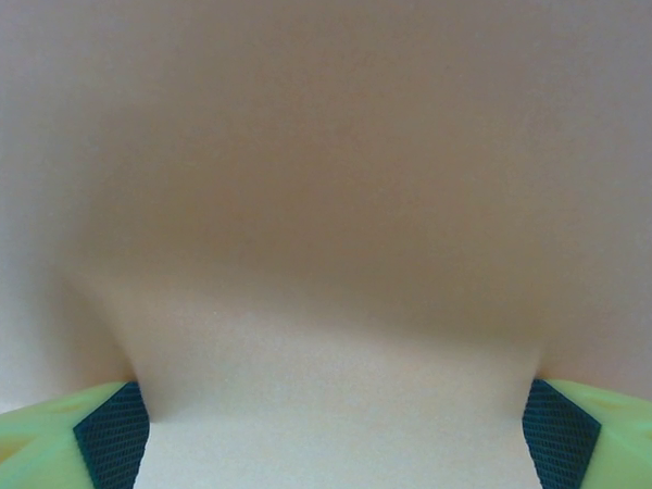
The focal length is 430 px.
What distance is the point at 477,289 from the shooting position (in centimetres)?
7.9

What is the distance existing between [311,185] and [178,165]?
0.021 m

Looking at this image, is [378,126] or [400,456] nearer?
[378,126]

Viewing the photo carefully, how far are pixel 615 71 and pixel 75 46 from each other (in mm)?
78

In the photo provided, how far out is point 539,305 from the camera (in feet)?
0.263

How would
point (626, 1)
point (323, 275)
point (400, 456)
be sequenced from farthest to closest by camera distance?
point (400, 456) → point (323, 275) → point (626, 1)

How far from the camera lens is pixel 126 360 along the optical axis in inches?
3.44

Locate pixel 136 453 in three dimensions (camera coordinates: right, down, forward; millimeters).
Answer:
(-40, 44, 90)

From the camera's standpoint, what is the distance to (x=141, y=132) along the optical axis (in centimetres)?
6.6

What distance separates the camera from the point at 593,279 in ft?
0.254

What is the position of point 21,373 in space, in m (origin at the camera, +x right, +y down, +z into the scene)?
(-0.064, 0.027, 0.089)

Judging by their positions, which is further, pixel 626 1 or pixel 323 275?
pixel 323 275

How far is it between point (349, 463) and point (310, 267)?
5.5 cm

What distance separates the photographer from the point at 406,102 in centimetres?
6.3

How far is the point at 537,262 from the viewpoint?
7.6cm

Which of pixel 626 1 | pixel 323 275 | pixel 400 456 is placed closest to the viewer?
pixel 626 1

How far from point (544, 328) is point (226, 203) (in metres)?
0.065

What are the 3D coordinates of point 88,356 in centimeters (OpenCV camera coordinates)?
(-4.9, 2.3, 8.7)

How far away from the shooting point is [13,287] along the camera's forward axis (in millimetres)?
79

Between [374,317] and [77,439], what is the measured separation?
0.055 metres

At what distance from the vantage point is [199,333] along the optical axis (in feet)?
0.276

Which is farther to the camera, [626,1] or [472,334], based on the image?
[472,334]
